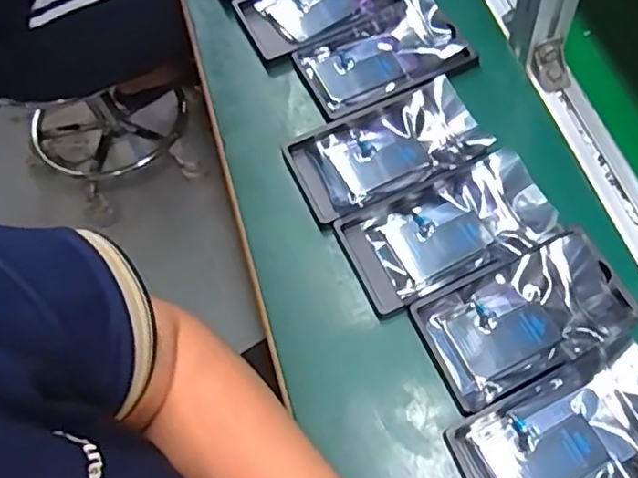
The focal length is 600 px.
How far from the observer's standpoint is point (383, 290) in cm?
47.0

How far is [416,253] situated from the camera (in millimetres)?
482

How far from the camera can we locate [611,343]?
1.385 feet

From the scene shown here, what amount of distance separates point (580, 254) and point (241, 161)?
304 mm

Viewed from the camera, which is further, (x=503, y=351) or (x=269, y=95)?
(x=269, y=95)

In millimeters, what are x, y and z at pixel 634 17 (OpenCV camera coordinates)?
(320, -226, 561)

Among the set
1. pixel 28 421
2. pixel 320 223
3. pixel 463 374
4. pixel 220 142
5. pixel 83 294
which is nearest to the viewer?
pixel 28 421

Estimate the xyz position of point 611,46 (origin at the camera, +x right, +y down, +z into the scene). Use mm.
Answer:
(305, -203, 583)

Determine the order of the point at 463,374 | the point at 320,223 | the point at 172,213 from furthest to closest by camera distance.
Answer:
the point at 172,213
the point at 320,223
the point at 463,374

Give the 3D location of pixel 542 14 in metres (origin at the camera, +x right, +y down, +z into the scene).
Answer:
(0.199, -0.201, 0.505)

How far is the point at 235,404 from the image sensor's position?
1.306ft

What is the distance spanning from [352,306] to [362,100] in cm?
20.2

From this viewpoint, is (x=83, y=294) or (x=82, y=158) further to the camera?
(x=82, y=158)

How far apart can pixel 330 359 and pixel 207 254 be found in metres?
1.033

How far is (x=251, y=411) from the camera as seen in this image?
1.309 feet

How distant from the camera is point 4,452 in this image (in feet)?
0.763

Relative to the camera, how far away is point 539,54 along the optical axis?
54.0 cm

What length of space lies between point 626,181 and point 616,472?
25.0 centimetres

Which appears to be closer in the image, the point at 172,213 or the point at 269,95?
the point at 269,95

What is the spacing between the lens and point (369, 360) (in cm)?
44.9

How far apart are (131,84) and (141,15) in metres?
0.363

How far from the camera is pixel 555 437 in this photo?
1.324ft

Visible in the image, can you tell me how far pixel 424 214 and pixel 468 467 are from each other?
20.2 cm
